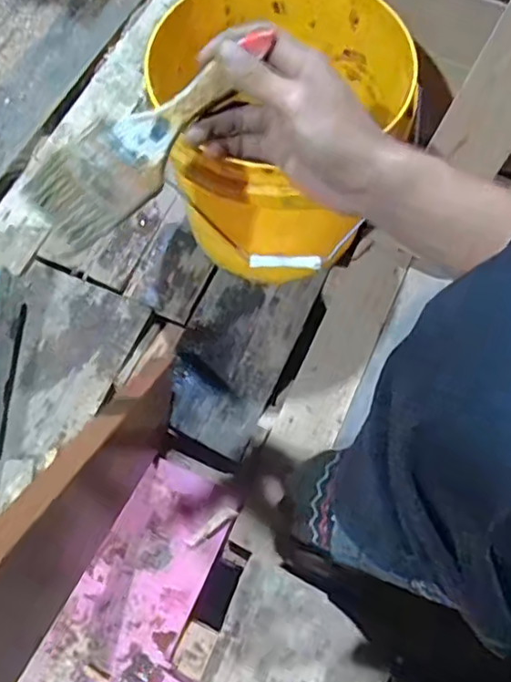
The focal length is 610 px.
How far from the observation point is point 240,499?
0.668 m

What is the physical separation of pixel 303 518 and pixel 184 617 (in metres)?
0.158

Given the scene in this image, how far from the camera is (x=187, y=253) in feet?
2.584

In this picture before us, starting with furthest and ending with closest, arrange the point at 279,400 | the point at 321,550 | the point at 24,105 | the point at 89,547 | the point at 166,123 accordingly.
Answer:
the point at 24,105 > the point at 279,400 > the point at 89,547 > the point at 321,550 > the point at 166,123

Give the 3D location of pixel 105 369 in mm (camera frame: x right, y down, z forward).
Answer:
(-178, 32, 731)

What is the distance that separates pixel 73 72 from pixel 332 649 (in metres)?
0.854

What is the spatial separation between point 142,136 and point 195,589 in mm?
447

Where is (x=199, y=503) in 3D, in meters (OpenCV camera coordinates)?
(-0.059, 0.169, 0.667)

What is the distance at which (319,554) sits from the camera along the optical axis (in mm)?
601

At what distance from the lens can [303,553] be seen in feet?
2.015

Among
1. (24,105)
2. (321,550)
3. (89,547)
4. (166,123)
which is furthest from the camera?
(24,105)

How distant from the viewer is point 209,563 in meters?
0.646

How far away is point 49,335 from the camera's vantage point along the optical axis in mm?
746

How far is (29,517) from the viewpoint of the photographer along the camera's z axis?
40.7 centimetres

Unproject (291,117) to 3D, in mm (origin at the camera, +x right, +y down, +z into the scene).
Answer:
(23, -140, 373)

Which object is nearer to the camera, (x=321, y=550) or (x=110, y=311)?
(x=321, y=550)

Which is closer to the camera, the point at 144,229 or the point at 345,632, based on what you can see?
the point at 345,632

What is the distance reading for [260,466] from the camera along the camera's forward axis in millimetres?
684

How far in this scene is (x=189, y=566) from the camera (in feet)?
2.114

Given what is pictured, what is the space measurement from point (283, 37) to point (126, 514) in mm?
498

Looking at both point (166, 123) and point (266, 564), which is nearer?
point (166, 123)

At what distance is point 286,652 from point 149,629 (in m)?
0.133

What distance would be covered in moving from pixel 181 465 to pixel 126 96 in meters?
0.543
